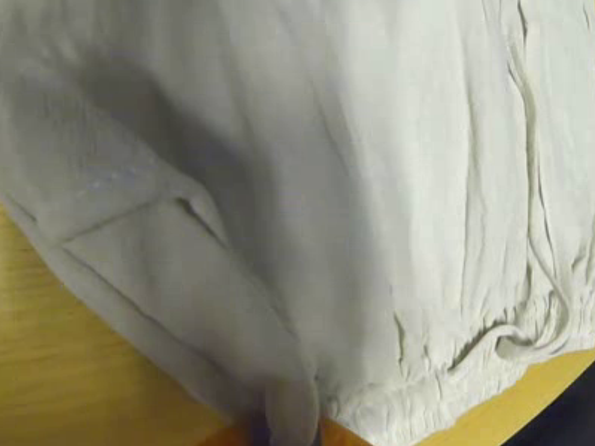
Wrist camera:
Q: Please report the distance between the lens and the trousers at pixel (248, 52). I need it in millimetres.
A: 117 mm
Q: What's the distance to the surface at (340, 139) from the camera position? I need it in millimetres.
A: 136 mm
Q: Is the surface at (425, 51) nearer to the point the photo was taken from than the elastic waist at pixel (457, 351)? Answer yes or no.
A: yes
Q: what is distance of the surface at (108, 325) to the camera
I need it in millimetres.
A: 106 mm
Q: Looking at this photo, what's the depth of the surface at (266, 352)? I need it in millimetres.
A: 121 mm
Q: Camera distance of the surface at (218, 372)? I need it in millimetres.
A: 118 mm
